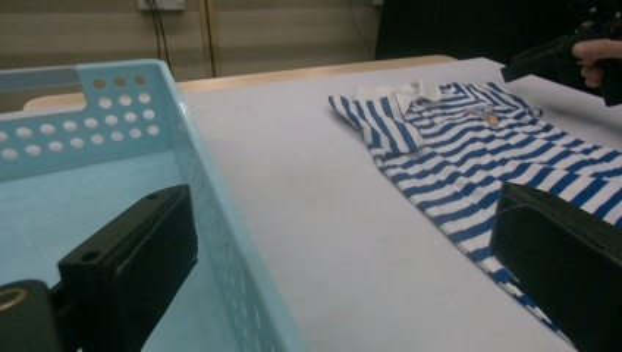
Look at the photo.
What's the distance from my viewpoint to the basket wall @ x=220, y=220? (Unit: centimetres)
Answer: approx. 13.5 cm
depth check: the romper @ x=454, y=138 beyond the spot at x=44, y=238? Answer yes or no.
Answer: yes
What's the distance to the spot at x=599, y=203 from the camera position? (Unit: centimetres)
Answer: approx. 26.8 cm
